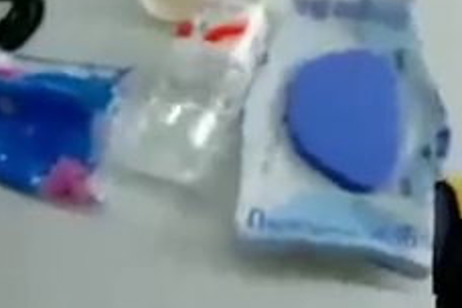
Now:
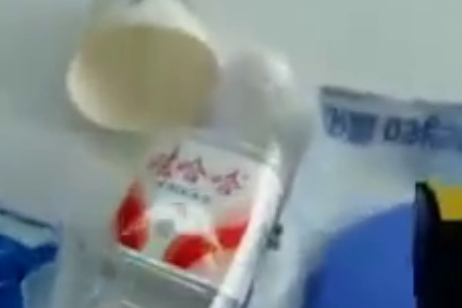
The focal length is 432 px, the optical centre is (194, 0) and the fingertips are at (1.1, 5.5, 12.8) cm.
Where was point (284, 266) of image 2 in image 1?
[272, 79]
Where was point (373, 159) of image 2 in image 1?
[327, 25]
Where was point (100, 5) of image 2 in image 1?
out of view
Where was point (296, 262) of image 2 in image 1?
[280, 78]
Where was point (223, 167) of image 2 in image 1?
[234, 3]
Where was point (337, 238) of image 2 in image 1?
[306, 65]
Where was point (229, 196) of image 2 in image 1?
[238, 15]
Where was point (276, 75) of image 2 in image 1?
out of view
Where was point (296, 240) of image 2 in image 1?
[279, 67]
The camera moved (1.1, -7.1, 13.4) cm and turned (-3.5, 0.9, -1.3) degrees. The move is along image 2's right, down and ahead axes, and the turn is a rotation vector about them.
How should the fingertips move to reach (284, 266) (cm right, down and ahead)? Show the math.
In image 1: (272, 79)
Lens distortion: too large to triangulate
Estimated depth ≈ 14.3 cm
Right of the camera ≈ 3.5 cm
Down from the camera ≈ 10.4 cm
From the fingertips = (right, down, depth) − fingertips = (3.5, 10.4, 14.3) − (1.1, 5.5, 12.8) = (2.4, 4.9, 1.5) cm
Between the fingers? no
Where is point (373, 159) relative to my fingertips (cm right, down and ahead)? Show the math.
In image 1: (327, 25)
Lens distortion: too large to triangulate
Estimated depth ≈ 18.3 cm
Right of the camera ≈ 8.5 cm
Down from the camera ≈ 7.6 cm
From the fingertips = (right, down, depth) − fingertips = (8.5, 7.6, 18.3) − (1.1, 5.5, 12.8) = (7.4, 2.1, 5.5) cm
Between the fingers? no
